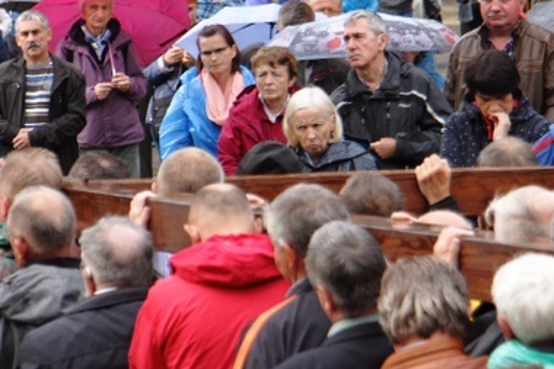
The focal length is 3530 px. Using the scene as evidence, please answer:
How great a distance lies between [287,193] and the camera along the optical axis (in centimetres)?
1058

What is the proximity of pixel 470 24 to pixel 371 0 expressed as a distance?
3834 millimetres

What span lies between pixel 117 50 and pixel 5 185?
438 inches

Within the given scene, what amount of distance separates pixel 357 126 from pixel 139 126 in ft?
20.2

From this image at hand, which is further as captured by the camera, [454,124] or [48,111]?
[48,111]

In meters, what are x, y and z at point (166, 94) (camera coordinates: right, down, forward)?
(-0.77, -0.63, 24.76)

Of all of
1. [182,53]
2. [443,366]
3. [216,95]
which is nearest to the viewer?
[443,366]

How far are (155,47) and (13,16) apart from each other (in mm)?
4422

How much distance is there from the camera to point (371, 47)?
1754 centimetres

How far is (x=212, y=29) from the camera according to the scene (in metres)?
20.2

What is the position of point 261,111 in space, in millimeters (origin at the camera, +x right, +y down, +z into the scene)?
(-77, -368, 17827)

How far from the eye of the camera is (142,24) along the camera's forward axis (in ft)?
89.8

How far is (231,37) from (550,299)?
39.2ft

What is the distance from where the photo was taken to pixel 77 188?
12953mm

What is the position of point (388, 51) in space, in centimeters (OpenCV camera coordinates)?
(58, -69, 1848)

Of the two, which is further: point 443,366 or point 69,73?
point 69,73

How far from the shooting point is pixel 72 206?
39.8 feet

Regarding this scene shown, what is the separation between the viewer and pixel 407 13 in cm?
3639

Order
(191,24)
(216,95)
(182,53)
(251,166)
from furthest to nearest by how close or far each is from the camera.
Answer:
(191,24) > (182,53) > (216,95) > (251,166)

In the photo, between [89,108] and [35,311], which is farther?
[89,108]

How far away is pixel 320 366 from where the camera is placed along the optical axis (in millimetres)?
9536

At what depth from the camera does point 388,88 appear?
692 inches

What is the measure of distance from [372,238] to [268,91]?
801 cm
